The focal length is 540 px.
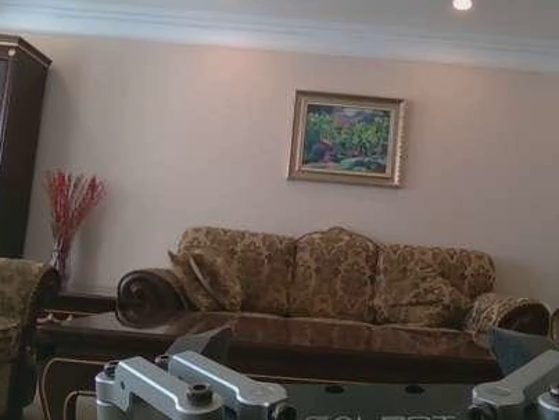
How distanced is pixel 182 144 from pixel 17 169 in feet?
3.47

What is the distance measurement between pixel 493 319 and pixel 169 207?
2.23m

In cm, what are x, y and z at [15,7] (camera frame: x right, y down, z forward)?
(-185.9, -144.0, 403.9)

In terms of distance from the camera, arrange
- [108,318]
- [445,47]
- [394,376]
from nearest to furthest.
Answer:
[394,376]
[108,318]
[445,47]

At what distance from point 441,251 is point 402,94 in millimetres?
1159

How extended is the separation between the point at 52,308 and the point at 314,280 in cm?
145.4

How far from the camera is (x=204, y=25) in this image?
153.65 inches

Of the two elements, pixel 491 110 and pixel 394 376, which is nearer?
pixel 394 376

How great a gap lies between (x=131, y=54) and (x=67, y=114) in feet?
1.99

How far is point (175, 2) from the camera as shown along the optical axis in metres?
3.79

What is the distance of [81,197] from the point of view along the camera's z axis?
377.5 cm

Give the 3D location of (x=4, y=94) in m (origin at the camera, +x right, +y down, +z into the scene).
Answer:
(-1.698, -0.717, 3.547)

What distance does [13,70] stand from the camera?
11.702 ft

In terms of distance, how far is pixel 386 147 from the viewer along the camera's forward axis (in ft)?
12.15

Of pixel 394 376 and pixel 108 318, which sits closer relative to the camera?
pixel 394 376

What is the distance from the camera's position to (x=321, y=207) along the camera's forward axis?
12.161 ft

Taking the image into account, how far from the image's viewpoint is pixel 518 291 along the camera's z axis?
3449 mm

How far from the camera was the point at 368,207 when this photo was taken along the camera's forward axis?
3.68 meters

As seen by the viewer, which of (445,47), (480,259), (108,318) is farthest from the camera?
(445,47)

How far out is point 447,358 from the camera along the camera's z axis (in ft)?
5.16

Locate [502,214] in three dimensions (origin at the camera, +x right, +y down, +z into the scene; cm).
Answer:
(153.2, 2.8, 358.9)

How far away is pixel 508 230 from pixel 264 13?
225.9 cm
